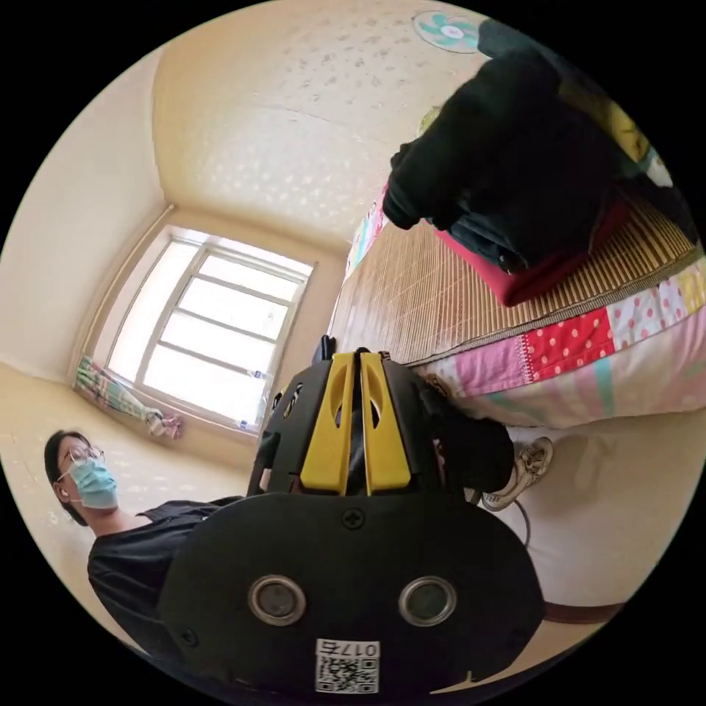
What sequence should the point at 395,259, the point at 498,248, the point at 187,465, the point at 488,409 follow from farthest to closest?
the point at 187,465 > the point at 395,259 > the point at 488,409 > the point at 498,248

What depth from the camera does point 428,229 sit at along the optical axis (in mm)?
573

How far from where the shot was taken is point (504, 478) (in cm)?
40.1

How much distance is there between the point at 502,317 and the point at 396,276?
514 millimetres

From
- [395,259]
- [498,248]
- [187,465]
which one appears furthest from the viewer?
[187,465]

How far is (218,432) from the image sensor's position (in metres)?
1.65

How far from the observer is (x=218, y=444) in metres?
1.62

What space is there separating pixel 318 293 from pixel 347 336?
1.38 meters

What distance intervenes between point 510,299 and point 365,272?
1.05 meters

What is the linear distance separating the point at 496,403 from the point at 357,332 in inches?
28.24

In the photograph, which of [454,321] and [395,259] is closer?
[454,321]

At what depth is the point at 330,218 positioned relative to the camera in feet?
6.43

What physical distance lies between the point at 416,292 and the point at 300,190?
80.83 inches

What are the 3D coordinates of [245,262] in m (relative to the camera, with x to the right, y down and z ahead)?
(-1.375, -1.269, 2.272)

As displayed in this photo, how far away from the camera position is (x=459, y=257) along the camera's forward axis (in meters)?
0.39

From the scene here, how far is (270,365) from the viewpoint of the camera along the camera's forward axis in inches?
82.13

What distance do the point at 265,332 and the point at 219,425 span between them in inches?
44.40

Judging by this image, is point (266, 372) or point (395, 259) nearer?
point (395, 259)

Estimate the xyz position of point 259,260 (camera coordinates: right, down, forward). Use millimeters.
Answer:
(-1188, -1282, 2309)

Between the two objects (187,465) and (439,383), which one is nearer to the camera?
(439,383)

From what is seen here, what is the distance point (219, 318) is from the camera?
205.5 cm

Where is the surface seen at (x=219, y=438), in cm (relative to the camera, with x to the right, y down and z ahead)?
(-126.4, 75.3, 164.1)

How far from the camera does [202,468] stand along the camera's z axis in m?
1.32
